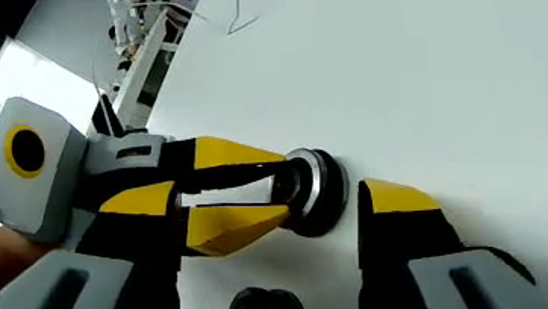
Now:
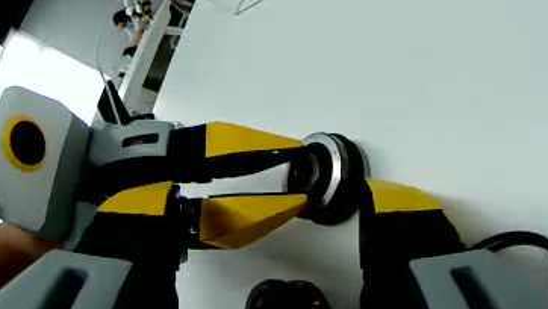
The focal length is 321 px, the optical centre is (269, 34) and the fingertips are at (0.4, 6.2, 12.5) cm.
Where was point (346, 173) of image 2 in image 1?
[325, 186]
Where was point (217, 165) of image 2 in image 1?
[205, 177]
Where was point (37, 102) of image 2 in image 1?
[37, 112]
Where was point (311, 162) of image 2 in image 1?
[293, 176]
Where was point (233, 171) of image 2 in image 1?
[221, 183]
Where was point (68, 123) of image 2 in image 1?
[66, 133]
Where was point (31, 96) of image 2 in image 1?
[31, 106]
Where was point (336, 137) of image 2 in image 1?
[317, 152]
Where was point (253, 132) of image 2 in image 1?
[240, 146]
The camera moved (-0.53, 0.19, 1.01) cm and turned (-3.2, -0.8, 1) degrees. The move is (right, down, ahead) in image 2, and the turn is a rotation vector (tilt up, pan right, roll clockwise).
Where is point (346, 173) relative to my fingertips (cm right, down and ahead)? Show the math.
Same point in image 1: (325, 186)
Lens distortion: too large to triangulate
Estimated depth ≈ 11.9 cm
Right of the camera ≈ 3.1 cm
Down from the camera ≈ 5.6 cm
From the fingertips = (right, down, depth) - fingertips = (3.1, 5.6, 11.9) - (0.4, 6.2, 12.5) = (2.7, -0.6, -0.6) cm
Between the fingers? maybe
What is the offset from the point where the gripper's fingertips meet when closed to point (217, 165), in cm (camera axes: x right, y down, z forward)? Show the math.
Same point in image 1: (205, 177)
Lens distortion: too large to triangulate
Estimated depth ≈ 14.2 cm
Right of the camera ≈ -2.5 cm
Down from the camera ≈ 6.2 cm
From the fingertips = (right, down, depth) - fingertips = (-2.5, 6.2, 14.2) - (0.4, 6.2, 12.5) = (-2.9, 0.0, 1.7) cm
Between the fingers? no
